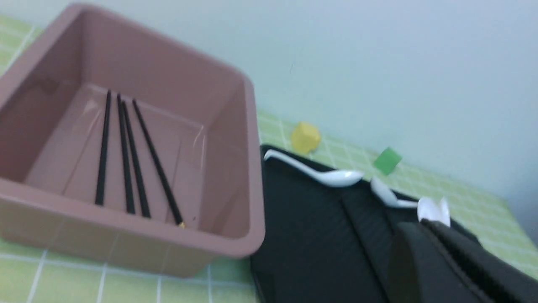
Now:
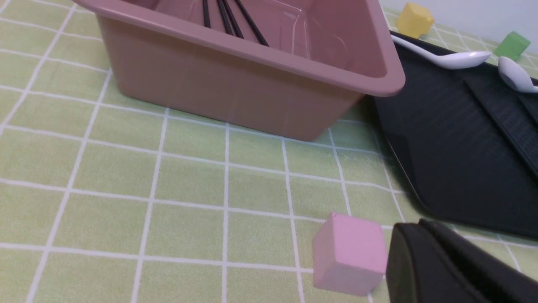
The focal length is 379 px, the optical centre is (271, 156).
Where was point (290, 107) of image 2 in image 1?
[164, 257]
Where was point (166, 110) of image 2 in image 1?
[44, 253]
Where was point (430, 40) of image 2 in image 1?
[319, 154]
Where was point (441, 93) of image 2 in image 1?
[319, 212]
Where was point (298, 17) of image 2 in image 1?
[200, 132]
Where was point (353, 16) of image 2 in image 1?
[237, 158]
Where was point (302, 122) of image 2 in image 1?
[177, 266]
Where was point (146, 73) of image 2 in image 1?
[22, 229]
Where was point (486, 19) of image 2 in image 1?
[367, 135]
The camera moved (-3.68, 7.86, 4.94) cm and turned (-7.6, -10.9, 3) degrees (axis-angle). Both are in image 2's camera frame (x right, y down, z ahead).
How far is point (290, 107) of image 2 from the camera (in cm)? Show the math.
Match in image 1: (164, 257)
Lens distortion: small
With the camera's turn undone = (164, 257) rotated by (7.6, 10.9, -3) degrees = (244, 205)
Shift in y = 205 - 107 = 98 px
Pixels from centre = 205 - 156 = 49 px
Depth = (focal length * move down - pixels from centre * move ahead) / shift = (379 * 7.86 - 49 * 4.94) / 98 = (2978.94 - 242.06) / 98 = 2736.88 / 98 = 27.9 cm
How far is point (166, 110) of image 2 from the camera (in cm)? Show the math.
Match in image 1: (44, 253)
Lens distortion: small
With the camera's turn undone = (44, 253) rotated by (7.6, 10.9, -3) degrees = (140, 204)
Shift in y = 204 - 110 = 94 px
Pixels from centre = 204 - 156 = 48 px
Depth = (focal length * move down - pixels from centre * move ahead) / shift = (379 * 7.86 - 48 * 4.94) / 94 = (2978.94 - 237.12) / 94 = 2741.82 / 94 = 29.2 cm
